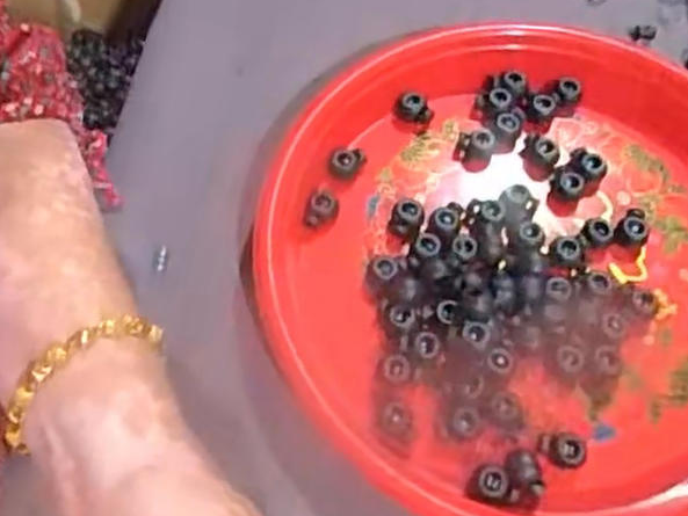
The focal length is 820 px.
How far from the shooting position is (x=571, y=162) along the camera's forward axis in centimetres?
41.5

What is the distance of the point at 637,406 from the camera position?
368 millimetres

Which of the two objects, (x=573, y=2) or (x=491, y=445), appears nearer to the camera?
(x=491, y=445)

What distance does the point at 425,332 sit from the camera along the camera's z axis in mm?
368

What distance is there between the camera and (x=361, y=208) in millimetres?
405

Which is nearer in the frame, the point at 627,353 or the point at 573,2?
the point at 627,353

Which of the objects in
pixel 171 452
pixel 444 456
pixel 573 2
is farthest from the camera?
pixel 573 2

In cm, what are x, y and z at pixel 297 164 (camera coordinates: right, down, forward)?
(-2.3, -4.7, 40.5)

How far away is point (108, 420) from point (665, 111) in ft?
1.031

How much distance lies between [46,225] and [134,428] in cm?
8.6

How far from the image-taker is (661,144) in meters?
0.424

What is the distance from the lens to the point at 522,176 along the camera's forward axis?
41.7 centimetres

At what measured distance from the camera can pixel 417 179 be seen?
16.34 inches

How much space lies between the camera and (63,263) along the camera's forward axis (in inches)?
11.06

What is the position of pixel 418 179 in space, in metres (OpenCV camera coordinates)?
(0.037, -0.040, 0.415)

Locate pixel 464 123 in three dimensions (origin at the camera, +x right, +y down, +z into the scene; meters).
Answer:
(0.063, -0.071, 0.429)

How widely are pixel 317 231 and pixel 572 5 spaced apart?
0.738 ft

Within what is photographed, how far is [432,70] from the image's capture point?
430 millimetres

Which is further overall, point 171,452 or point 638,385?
point 638,385

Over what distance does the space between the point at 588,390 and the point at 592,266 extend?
59 mm

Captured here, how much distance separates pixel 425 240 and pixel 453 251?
0.014m

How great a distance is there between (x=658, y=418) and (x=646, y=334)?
0.123ft

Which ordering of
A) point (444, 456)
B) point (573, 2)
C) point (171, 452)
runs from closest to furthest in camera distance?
point (171, 452)
point (444, 456)
point (573, 2)
